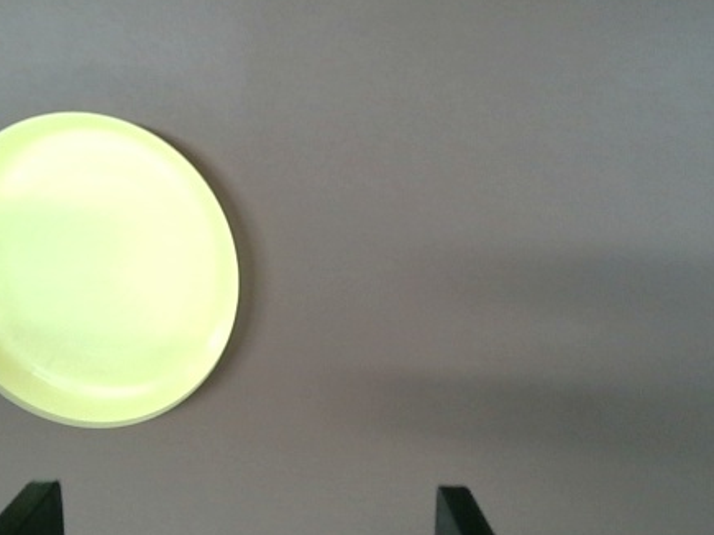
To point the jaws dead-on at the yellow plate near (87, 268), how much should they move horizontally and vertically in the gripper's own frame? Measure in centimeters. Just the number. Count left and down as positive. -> +11.3, -3.5
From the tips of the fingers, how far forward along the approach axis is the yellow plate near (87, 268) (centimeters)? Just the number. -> 22.4
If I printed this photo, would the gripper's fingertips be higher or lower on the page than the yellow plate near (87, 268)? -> lower
